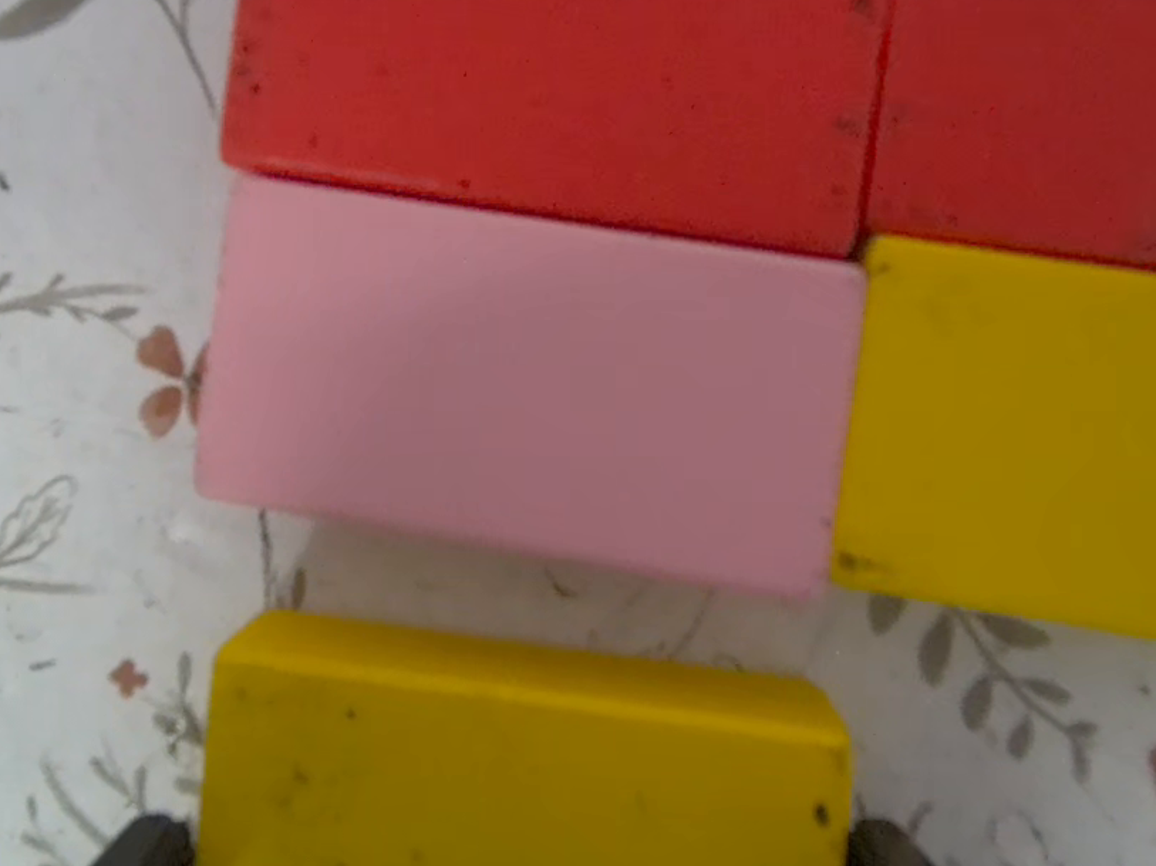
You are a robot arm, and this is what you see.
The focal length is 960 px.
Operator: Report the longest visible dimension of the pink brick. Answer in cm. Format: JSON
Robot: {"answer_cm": 6.0}
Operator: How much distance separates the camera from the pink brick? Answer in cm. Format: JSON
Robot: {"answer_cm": 9.0}
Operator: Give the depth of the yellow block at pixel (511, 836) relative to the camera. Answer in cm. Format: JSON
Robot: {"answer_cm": 8.8}
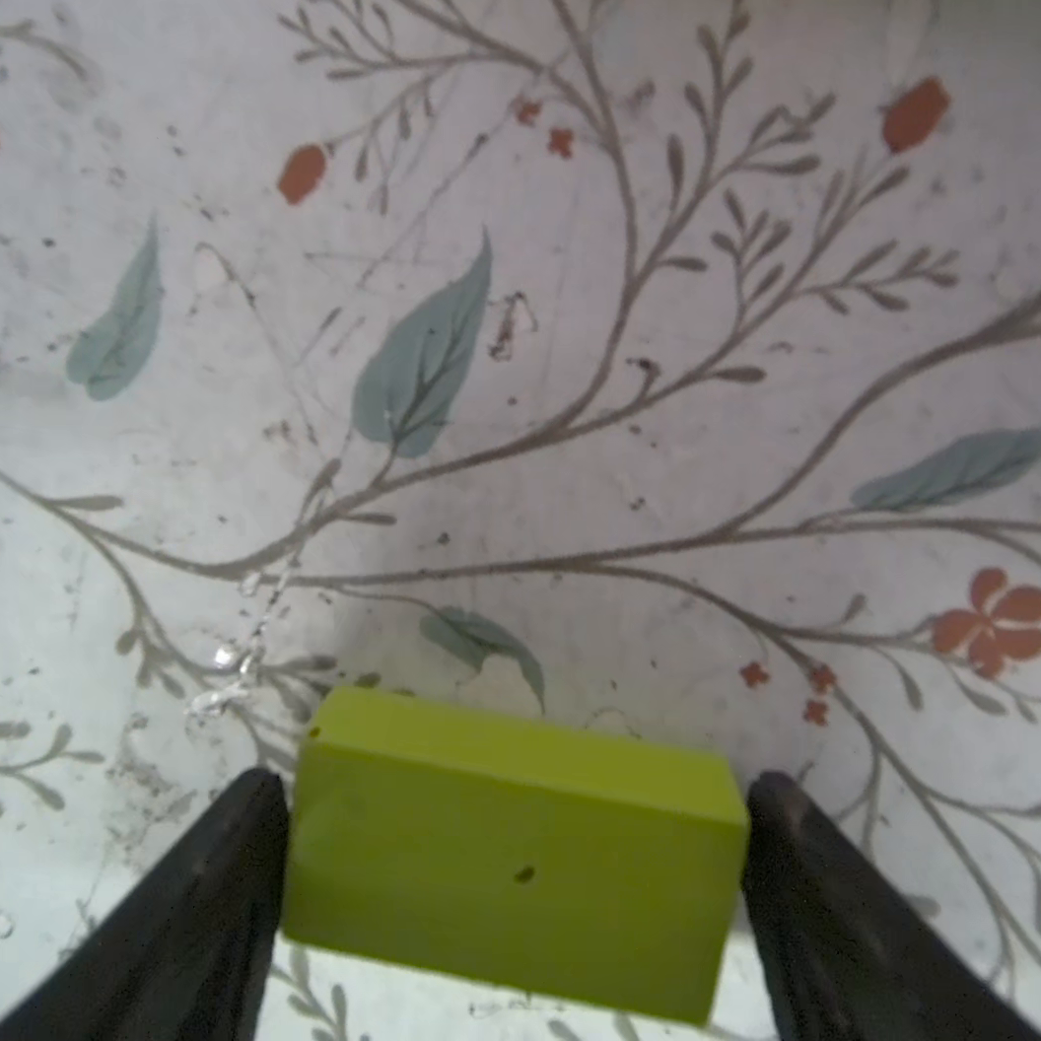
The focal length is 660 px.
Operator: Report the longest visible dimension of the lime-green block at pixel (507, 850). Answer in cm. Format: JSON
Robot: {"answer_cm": 5.4}
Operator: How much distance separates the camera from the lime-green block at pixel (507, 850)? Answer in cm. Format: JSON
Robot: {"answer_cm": 8.0}
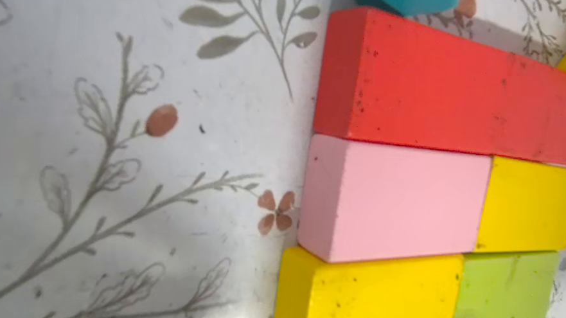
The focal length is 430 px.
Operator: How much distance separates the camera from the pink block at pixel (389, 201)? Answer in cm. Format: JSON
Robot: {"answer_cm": 11.5}
